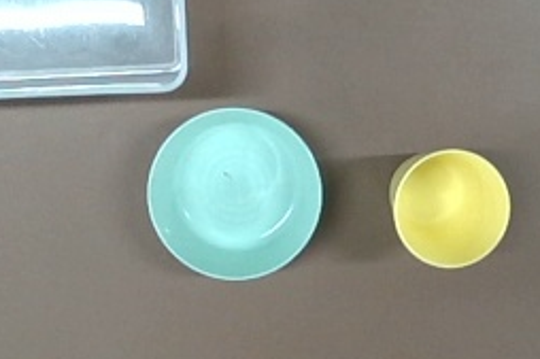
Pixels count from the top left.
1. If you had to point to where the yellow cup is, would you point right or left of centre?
Right
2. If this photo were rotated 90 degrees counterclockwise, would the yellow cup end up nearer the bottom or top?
Top
